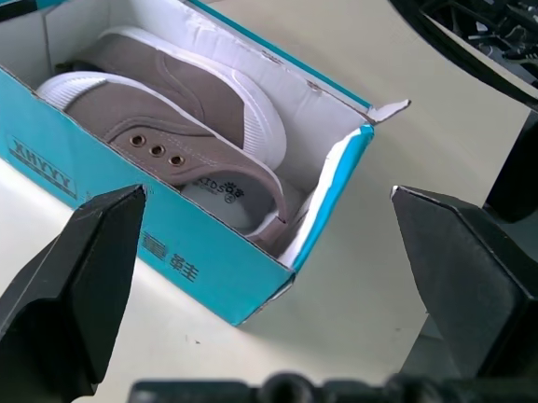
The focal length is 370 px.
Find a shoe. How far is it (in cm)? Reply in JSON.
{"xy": [209, 90], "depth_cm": 22.0}
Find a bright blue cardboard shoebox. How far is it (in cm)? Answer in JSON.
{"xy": [6, 38], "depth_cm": 18.7}
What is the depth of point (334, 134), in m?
0.222
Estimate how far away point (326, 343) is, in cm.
19.8
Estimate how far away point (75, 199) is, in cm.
19.4
